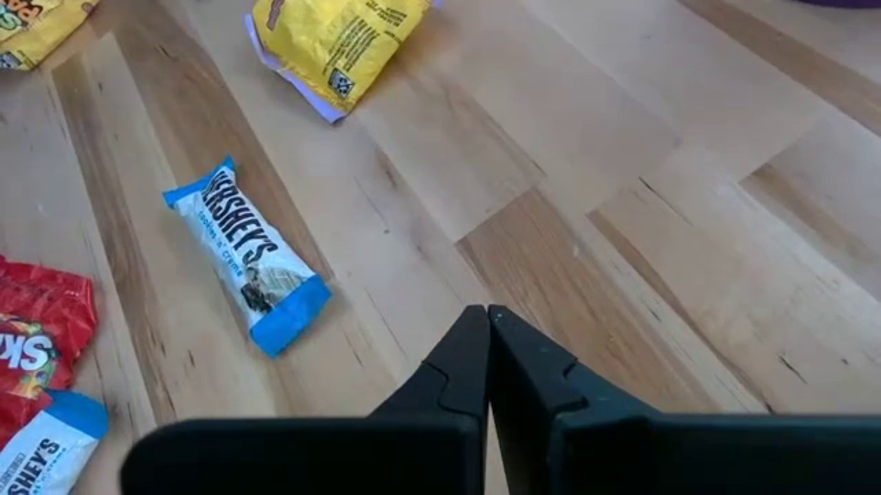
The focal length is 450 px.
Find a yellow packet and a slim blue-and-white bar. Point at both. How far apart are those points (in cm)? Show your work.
Yellow packet: pixel (337, 35), depth: about 19.9 cm
Slim blue-and-white bar: pixel (251, 255), depth: about 16.8 cm
Offset across the image: about 10.1 cm
Depth offset = 19.9 - 16.8 = 3.1 cm
Distance = sqrt(offset across the image^2 + depth offset^2) = sqrt(10.1^2 + 3.1^2) = 10.6 cm
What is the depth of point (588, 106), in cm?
17.5
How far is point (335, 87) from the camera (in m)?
0.201
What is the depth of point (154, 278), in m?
0.194
